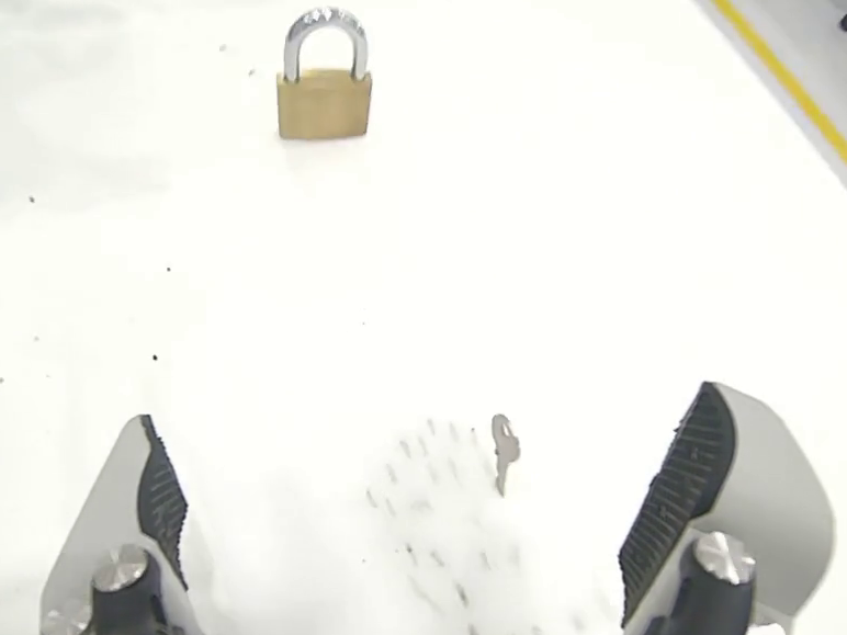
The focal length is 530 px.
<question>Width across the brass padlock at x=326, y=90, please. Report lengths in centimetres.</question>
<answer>4.3 cm</answer>
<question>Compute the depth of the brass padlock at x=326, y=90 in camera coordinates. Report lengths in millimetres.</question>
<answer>241 mm</answer>
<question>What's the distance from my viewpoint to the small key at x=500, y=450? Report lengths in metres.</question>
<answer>0.219 m</answer>
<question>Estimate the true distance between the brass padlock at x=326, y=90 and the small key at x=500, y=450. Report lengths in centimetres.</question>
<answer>18.4 cm</answer>
